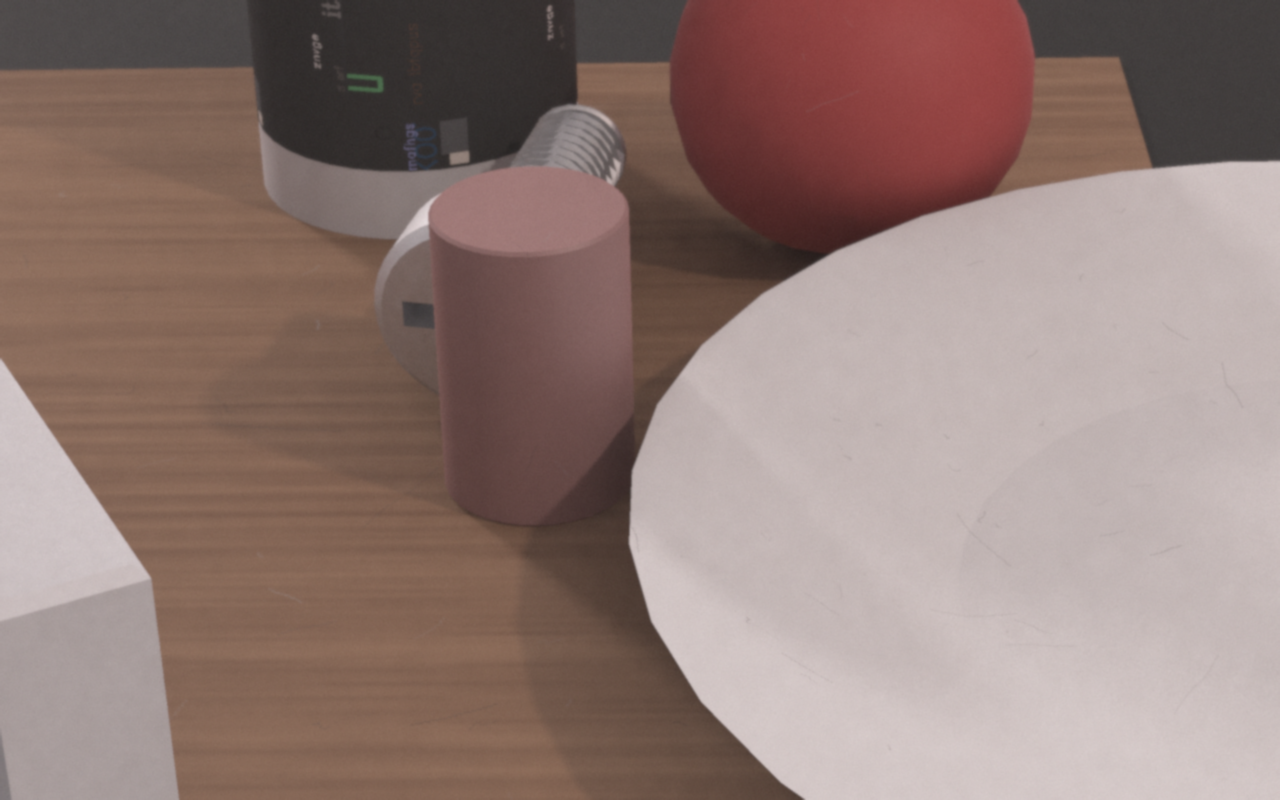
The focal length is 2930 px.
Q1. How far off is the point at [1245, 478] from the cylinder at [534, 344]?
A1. ~12.3 cm

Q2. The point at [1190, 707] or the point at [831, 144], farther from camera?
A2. the point at [831, 144]

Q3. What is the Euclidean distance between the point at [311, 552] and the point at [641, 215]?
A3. ~13.5 cm

